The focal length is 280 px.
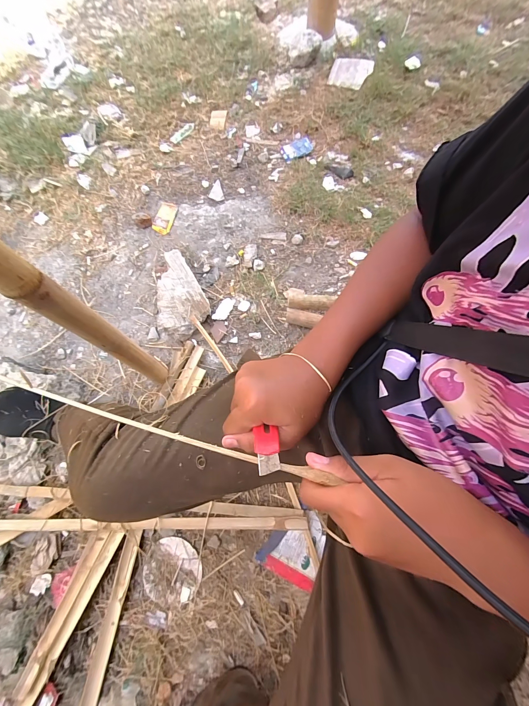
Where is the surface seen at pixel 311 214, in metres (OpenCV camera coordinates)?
(0.142, -0.434, 0.869)

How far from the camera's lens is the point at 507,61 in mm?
1023

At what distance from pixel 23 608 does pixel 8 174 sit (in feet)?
4.014

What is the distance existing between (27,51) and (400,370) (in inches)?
71.94

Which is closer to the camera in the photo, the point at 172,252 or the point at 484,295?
the point at 484,295

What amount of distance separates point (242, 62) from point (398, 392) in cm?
141.5

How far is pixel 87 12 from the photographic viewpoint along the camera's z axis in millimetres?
1121

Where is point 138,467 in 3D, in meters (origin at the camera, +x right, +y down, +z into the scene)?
(-0.138, 0.123, 0.301)

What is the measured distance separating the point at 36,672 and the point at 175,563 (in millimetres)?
291

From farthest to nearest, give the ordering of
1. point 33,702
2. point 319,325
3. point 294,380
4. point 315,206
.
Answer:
point 315,206
point 33,702
point 319,325
point 294,380

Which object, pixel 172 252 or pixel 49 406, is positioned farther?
pixel 172 252

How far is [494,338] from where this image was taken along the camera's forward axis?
7.85 inches

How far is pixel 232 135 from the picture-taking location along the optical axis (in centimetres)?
100.1

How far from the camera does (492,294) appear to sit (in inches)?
7.71

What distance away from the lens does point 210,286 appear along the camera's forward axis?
816 mm

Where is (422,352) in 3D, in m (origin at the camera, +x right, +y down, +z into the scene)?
(0.142, -0.002, 0.261)

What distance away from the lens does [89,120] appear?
96.7 cm

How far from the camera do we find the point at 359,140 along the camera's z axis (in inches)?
37.10

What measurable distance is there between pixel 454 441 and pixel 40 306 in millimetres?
453

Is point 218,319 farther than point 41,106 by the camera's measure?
No

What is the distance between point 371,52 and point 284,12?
42.3cm

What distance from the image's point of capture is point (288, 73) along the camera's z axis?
1.029 meters

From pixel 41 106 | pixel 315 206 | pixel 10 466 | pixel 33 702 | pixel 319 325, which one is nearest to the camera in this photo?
pixel 319 325
